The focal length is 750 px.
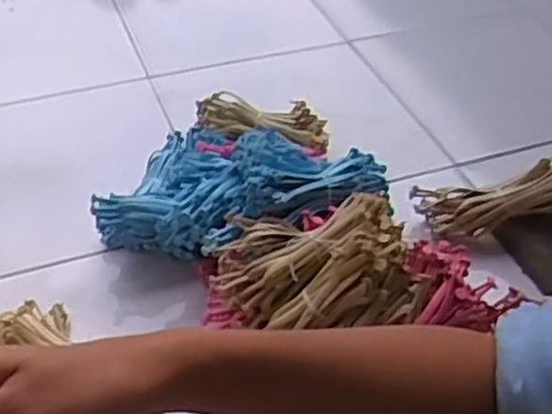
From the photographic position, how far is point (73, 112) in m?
1.354

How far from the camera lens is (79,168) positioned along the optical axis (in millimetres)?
1539

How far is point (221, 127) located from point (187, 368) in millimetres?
846

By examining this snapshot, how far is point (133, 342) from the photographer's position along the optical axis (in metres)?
0.312

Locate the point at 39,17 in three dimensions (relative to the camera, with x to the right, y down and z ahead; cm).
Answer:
(-47.8, -38.2, 149.0)

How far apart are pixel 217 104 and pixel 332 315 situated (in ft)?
1.591

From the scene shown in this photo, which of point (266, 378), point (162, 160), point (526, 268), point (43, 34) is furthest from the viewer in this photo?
point (43, 34)

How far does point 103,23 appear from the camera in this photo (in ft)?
5.035

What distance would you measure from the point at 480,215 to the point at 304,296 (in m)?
0.336

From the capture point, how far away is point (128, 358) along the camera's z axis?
0.301 metres

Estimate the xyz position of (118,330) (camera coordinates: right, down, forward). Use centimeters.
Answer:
(-22.4, 17.5, 106.5)

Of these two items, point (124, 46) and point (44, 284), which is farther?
point (124, 46)

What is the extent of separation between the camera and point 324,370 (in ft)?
1.149

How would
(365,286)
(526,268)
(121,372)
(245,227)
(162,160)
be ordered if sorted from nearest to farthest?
(121,372)
(365,286)
(245,227)
(526,268)
(162,160)

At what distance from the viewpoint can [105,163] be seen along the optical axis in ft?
4.891

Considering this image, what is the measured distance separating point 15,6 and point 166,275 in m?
0.767

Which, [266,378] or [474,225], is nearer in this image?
[266,378]

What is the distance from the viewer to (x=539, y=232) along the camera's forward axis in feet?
3.167

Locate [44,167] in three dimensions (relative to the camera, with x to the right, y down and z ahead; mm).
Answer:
(-472, -80, 1518)

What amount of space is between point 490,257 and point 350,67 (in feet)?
1.594

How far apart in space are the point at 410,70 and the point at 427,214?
66.8 centimetres

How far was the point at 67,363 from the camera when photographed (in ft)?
0.958
